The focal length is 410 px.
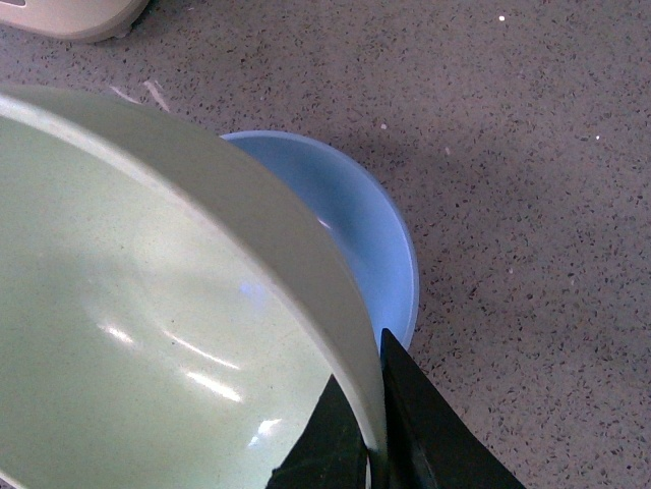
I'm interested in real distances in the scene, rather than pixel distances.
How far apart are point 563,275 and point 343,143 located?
0.456 ft

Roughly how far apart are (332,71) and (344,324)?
20.6 centimetres

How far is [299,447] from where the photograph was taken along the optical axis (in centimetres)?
6.3

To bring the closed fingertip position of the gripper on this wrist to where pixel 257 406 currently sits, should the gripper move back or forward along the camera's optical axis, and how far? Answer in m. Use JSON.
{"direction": "forward", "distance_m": 0.037}

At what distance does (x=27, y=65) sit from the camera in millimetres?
251

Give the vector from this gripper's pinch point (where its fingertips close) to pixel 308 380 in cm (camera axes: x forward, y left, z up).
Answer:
(2.6, 1.3, -1.9)

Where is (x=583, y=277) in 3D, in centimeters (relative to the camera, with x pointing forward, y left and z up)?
(21.2, -13.6, -1.5)

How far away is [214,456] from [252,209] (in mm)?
107

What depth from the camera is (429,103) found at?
23.3 centimetres

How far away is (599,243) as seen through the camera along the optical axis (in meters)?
0.215

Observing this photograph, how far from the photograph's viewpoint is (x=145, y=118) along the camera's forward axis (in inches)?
2.78

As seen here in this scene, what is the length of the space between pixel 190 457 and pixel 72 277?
0.073 metres

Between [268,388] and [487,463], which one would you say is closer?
[487,463]

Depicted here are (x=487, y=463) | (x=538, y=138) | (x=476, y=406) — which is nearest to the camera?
(x=487, y=463)

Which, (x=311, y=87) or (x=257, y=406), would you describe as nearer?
(x=257, y=406)

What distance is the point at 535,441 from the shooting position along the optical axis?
7.93 inches

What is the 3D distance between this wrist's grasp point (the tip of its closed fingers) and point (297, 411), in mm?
46

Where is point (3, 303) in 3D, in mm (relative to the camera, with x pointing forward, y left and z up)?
(126, 101, -17)

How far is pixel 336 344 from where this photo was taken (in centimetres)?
6.4

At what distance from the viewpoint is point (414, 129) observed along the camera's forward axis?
23.0 centimetres

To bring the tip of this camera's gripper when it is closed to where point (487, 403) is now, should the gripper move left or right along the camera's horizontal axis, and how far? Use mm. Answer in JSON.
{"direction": "right", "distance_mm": 75}

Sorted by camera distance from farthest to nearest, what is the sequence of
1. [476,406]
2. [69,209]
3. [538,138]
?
[538,138] → [476,406] → [69,209]

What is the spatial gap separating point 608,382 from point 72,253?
9.70 inches

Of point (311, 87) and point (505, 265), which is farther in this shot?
point (311, 87)

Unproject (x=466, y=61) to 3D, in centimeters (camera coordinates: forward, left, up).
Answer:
(23.6, -8.2, 11.0)

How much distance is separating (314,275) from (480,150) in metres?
0.189

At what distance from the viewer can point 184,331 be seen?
0.462ft
